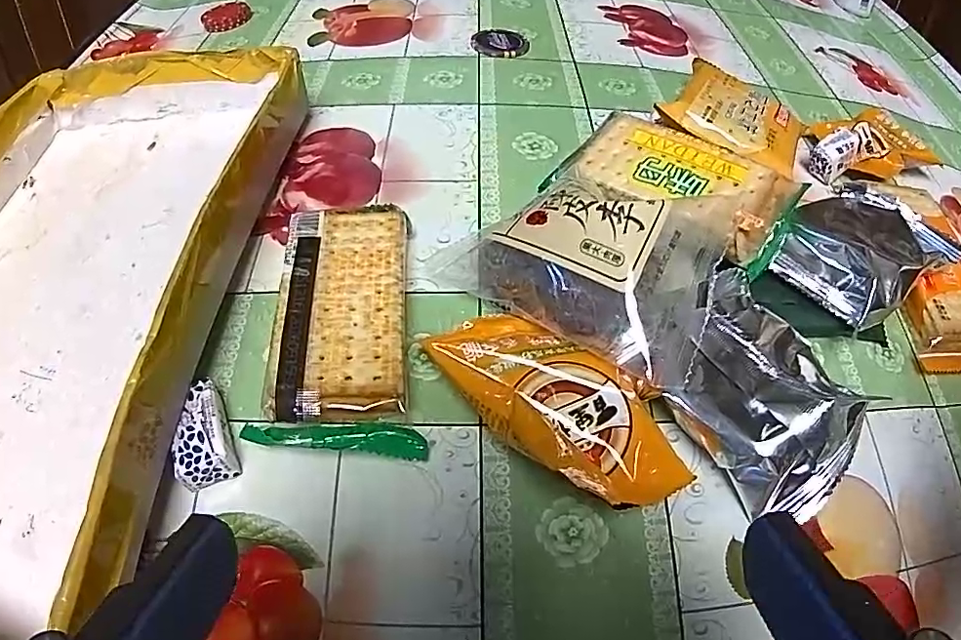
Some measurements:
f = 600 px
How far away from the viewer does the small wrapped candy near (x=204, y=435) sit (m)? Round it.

0.18 m

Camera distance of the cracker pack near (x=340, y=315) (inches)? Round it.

8 in

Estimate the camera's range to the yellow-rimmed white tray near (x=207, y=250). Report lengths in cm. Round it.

20 cm

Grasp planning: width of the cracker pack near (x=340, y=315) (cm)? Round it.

5 cm

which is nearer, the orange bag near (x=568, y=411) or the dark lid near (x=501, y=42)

the orange bag

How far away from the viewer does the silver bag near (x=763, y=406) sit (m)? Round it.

0.18 m

